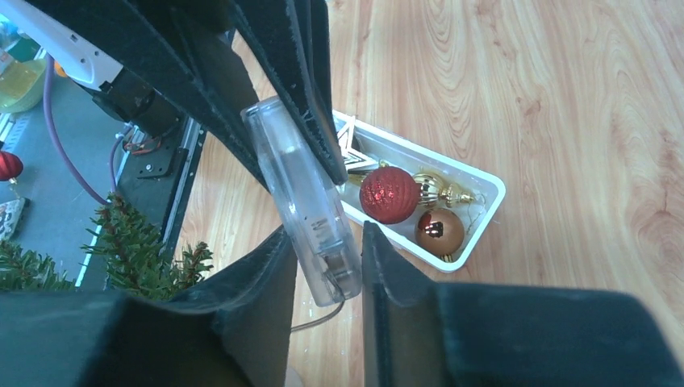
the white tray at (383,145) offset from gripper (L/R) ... Right by 2.2 in
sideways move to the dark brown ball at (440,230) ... Right by 4.0 in
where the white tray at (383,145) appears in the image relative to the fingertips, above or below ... Above
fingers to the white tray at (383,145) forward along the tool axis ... 8.1 in
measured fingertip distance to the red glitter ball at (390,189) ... 7.3 in
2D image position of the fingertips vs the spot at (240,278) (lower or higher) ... Higher
